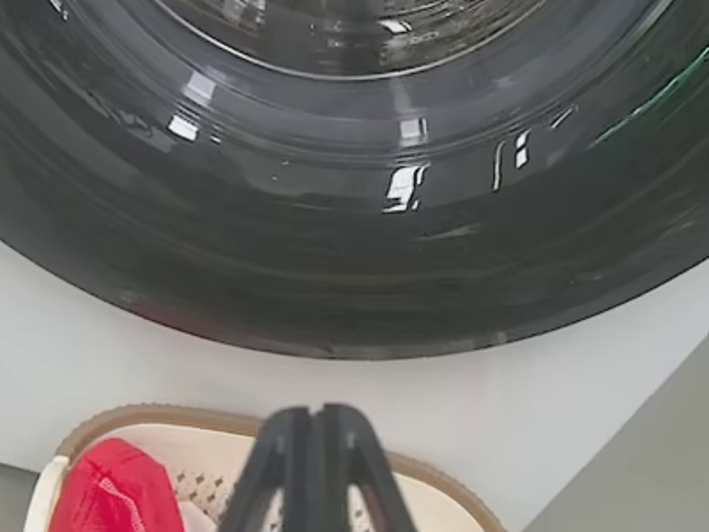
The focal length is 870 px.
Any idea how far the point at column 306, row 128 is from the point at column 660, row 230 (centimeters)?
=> 18.5 centimeters
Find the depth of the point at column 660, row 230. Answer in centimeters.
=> 42.4 centimeters
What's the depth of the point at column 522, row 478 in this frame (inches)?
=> 23.7 inches
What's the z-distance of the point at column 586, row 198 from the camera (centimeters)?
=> 42.2 centimeters
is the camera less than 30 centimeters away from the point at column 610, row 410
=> No
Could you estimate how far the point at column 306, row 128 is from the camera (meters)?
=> 0.463 meters
